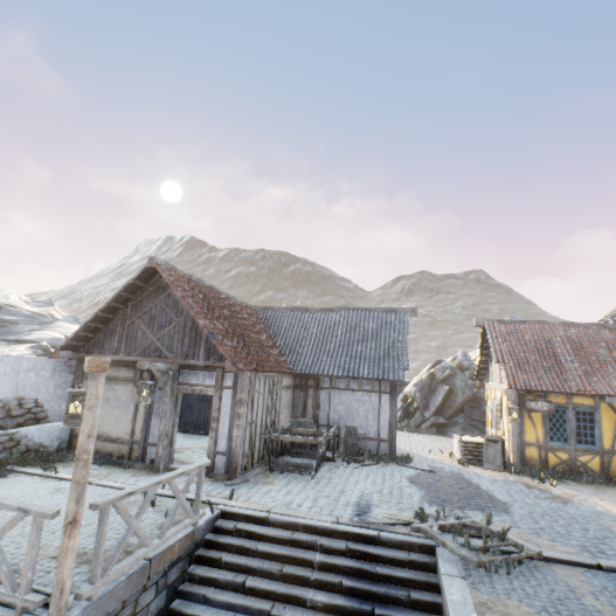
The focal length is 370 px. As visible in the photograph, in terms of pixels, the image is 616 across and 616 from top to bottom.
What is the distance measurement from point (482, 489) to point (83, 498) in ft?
34.7

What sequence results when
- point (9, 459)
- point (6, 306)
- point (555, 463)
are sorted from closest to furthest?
point (9, 459)
point (555, 463)
point (6, 306)

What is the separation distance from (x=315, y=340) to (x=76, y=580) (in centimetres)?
1175

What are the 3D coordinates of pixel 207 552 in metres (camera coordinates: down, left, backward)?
(4.73, 1.95, -7.30)

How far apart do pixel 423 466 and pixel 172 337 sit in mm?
9708

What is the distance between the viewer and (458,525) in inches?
292

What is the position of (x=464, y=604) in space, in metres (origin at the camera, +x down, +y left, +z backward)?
(4.10, -2.16, -5.24)

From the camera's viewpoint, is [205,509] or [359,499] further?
[359,499]

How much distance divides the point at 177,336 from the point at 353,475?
6850 mm

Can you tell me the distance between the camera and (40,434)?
1078cm

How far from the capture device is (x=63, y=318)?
83.3 ft

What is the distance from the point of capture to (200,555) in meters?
7.22

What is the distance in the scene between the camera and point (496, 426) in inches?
624

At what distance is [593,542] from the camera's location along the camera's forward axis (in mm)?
7665

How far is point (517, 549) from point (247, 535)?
5.10 meters

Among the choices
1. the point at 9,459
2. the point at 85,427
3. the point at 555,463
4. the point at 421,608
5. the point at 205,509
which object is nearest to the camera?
the point at 85,427

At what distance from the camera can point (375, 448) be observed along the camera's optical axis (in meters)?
14.5

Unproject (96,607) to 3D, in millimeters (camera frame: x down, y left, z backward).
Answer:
(3755, 2655, -4742)

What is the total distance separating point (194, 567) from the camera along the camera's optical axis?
7.09m

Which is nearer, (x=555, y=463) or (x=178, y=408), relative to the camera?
(x=178, y=408)

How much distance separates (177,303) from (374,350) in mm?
7919

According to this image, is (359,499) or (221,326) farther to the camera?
(221,326)

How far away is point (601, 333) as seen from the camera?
15319mm
